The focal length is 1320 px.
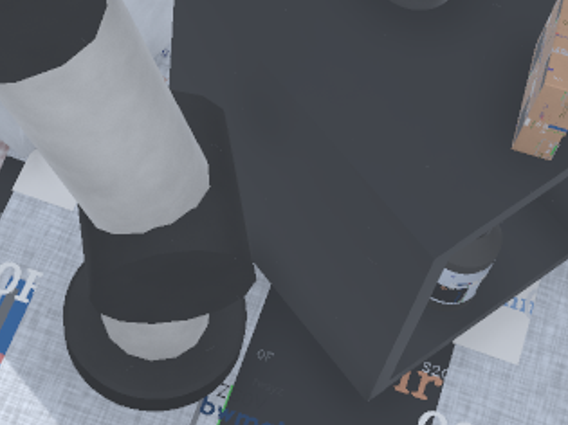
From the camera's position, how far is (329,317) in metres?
1.009

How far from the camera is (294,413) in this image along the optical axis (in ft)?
3.363

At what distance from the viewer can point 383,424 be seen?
3.376 feet

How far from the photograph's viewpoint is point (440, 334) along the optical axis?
1051 millimetres

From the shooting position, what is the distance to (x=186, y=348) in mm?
998

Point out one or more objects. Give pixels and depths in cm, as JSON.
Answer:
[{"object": "box", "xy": [561, 67], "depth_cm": 79.9}]

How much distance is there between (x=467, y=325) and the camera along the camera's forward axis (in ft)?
3.471

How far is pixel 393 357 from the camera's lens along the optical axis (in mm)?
968

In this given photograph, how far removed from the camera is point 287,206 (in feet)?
3.157

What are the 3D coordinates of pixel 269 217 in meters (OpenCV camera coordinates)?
(-0.011, 0.004, 1.002)

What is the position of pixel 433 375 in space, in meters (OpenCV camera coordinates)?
(0.118, 0.129, 1.053)

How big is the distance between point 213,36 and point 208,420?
0.981 ft
